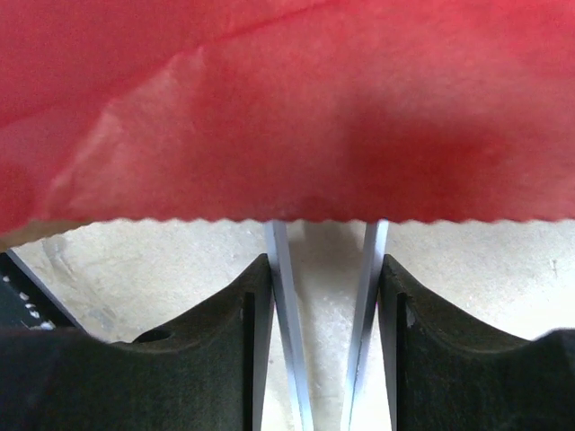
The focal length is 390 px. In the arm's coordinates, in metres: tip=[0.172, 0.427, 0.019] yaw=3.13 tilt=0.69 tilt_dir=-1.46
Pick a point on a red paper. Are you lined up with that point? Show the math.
Red paper: pixel (367, 109)
Spot straight below the gripper: (328, 256)
Error right in the picture ≈ 0.015 m
Error up in the picture ≈ 0.057 m
Picture right, in the arm's axes = (cos(yaw), sin(yaw)) = (cos(3.13), sin(3.13)) = (-1.000, 0.012)
Picture up, in the arm's axes = (-sin(yaw), cos(yaw)) = (-0.012, -1.000)
Move = error right * picture right + error up * picture up = 0.015 * (-1.000, 0.012) + 0.057 * (-0.012, -1.000) = (-0.016, -0.057) m
Goal = tip + move = (0.172, 0.427) + (-0.016, -0.057) = (0.156, 0.370) m
Distance to move = sqrt((-0.016)^2 + (-0.057)^2) = 0.059 m
Lined up (within 0.02 m)? 0.059 >= 0.02, so no
